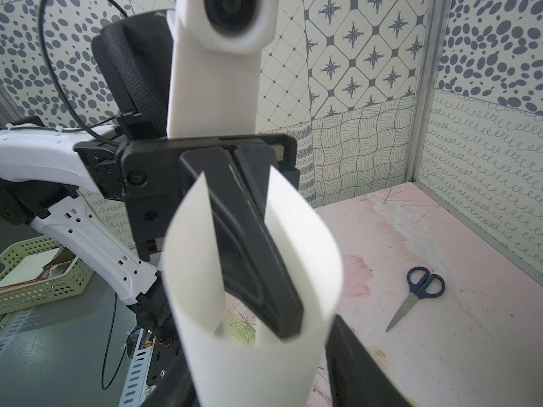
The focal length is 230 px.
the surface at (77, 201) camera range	37 cm
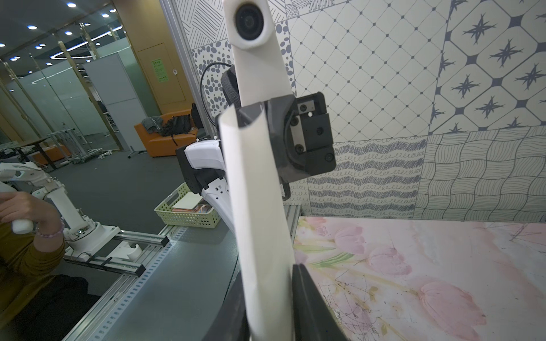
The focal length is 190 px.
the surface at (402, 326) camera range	41 cm
